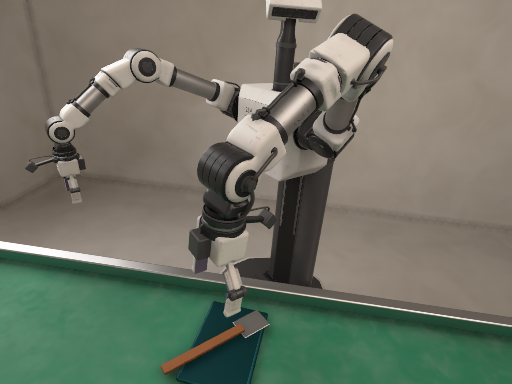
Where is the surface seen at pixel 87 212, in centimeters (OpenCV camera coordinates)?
(-131.6, 16.0, 248.8)

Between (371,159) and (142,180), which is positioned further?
(142,180)

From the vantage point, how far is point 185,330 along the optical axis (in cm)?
61.0

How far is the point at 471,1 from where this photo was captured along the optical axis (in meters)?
2.086

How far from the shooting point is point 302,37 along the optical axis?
2311mm

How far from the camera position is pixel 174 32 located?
241.6 centimetres

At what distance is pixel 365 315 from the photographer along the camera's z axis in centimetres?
67.6

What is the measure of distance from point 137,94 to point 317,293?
249.7 centimetres

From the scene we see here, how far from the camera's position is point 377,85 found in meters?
2.376

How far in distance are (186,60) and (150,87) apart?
0.387 m

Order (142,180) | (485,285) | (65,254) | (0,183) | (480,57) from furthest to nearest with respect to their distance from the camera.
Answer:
1. (142,180)
2. (0,183)
3. (480,57)
4. (485,285)
5. (65,254)

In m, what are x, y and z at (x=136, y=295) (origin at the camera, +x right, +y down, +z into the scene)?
(-0.256, 0.222, 0.682)

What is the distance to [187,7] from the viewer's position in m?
2.332

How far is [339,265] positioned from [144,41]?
7.247 ft

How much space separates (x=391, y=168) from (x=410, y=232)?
0.537 m

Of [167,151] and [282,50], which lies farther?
[167,151]

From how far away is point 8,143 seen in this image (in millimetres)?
2463

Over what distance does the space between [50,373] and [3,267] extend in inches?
13.67

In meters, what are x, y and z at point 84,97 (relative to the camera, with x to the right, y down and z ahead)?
(-0.498, -0.274, 0.925)

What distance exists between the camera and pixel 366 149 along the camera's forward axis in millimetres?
2589

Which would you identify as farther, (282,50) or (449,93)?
(449,93)

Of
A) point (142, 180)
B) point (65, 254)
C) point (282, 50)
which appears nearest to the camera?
point (65, 254)

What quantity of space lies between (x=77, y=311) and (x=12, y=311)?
0.121 meters
